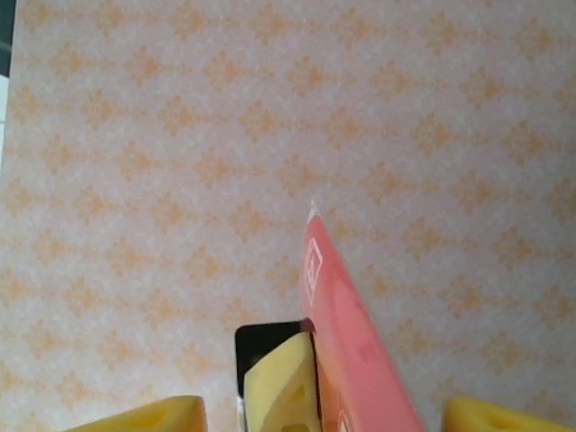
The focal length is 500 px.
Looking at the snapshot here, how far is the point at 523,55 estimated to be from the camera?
65.5cm

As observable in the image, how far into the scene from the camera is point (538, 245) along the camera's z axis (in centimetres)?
64.1

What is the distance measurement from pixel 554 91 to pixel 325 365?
0.65 m

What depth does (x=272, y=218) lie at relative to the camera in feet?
2.34

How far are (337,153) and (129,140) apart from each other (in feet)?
1.02

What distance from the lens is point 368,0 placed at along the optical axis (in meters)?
0.70

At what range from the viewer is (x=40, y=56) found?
31.31 inches

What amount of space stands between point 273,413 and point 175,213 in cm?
61.4

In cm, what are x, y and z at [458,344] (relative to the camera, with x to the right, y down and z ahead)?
(23.2, 17.5, 65.7)

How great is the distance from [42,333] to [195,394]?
259 millimetres

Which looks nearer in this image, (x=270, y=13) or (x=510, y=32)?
(x=510, y=32)

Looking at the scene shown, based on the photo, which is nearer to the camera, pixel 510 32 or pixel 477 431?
pixel 477 431

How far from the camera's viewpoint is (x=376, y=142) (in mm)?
690

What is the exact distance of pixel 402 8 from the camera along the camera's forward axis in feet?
2.26

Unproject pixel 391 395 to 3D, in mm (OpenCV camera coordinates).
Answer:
(20, 35, 94)

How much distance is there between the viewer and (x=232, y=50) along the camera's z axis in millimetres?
735

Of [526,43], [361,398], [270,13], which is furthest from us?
[270,13]

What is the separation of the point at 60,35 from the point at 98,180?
0.23 metres

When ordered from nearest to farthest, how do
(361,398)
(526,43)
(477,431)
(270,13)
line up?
(477,431) < (361,398) < (526,43) < (270,13)

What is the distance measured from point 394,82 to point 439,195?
0.17 meters

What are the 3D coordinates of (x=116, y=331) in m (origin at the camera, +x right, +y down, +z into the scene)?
(-0.255, 0.173, 0.756)

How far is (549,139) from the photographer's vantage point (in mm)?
644

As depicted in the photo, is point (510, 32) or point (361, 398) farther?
point (510, 32)
